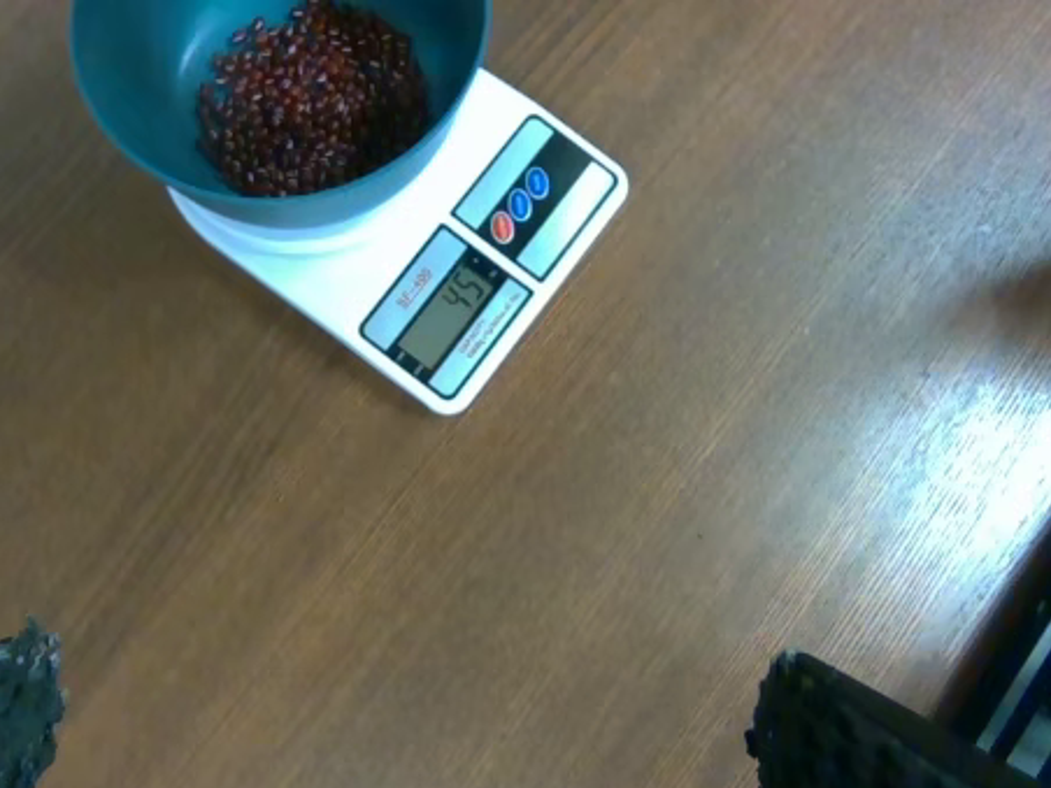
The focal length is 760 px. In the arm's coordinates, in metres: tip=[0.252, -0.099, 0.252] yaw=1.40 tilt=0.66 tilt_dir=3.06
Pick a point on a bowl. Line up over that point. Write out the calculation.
Bowl: pixel (147, 43)
Going straight down, the gripper lands at: (455, 605)
Offset right in the image ≈ -0.136 m
Offset up in the image ≈ 0.246 m
Image right, in the arm's axes = (cos(yaw), sin(yaw)) = (cos(1.40), sin(1.40)) = (0.170, 0.985)
Image up, in the arm's axes = (-sin(yaw), cos(yaw)) = (-0.985, 0.170)
Move = offset right * image right + offset up * image up = -0.136 * (0.170, 0.985) + 0.246 * (-0.985, 0.170) = (-0.265, -0.092) m
New position = tip + move = (0.252, -0.099) + (-0.265, -0.092) = (-0.013, -0.191) m
Length of the move = sqrt((-0.265)^2 + (-0.092)^2) = 0.281 m
Lined up already (within 0.02 m)? 0.281 >= 0.02, so no
